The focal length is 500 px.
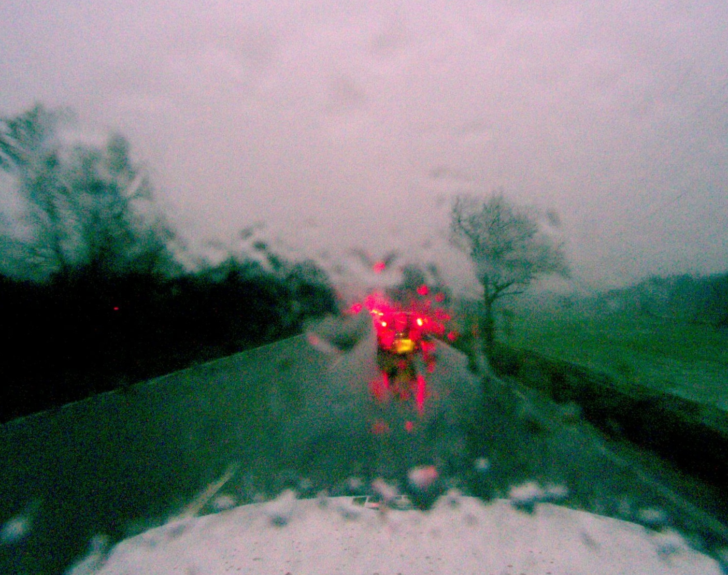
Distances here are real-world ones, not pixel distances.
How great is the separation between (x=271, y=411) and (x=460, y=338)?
52.6ft

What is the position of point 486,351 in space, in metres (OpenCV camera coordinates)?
(3.94, 2.02, 15.86)

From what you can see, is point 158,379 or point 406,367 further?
point 406,367

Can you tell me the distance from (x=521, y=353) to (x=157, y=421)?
10.5m

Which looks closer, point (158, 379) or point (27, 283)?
point (158, 379)

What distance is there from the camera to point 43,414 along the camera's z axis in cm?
798

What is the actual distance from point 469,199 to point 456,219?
66.8 inches

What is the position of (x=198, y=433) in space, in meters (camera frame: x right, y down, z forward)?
(-2.11, 1.85, 6.46)

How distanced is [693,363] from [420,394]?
29.7 meters

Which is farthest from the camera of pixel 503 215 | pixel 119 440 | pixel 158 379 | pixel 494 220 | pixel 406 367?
pixel 503 215

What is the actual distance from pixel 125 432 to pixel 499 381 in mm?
6927

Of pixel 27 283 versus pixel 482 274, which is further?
pixel 482 274

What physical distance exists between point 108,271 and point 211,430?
769 inches

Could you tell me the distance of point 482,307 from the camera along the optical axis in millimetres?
31850

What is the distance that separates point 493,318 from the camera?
31617 millimetres

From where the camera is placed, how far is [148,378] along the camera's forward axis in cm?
1166

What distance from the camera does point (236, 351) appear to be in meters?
18.4

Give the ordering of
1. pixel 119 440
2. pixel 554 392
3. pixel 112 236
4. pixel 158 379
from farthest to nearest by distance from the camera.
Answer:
pixel 112 236 > pixel 158 379 > pixel 554 392 > pixel 119 440

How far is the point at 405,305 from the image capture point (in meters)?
15.6

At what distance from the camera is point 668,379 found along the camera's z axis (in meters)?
27.9

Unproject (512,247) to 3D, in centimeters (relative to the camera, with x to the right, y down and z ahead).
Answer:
(874, -230, 2913)

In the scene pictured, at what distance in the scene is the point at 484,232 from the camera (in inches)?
1203

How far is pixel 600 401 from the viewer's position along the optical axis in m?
7.23
